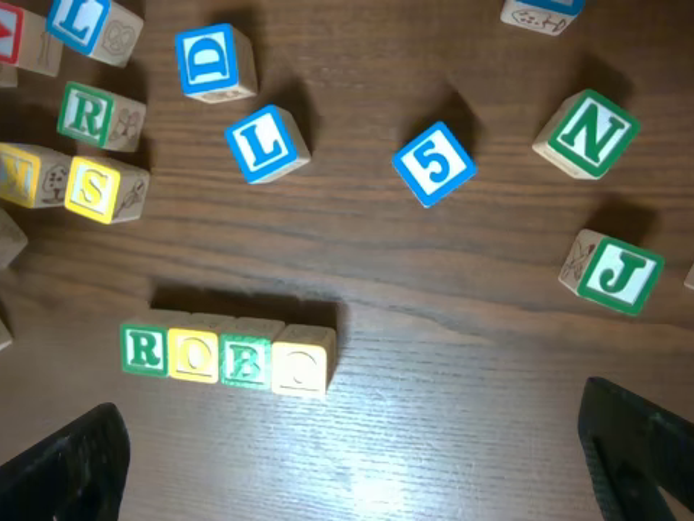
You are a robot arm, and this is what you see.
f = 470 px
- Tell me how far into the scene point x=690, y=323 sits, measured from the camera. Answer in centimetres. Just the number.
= 24.6
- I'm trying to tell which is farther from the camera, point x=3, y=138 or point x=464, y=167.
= point x=3, y=138
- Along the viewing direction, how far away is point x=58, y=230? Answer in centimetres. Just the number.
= 29.5
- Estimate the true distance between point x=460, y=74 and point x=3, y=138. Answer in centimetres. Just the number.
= 28.1
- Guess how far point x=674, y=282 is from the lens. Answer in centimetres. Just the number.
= 24.4
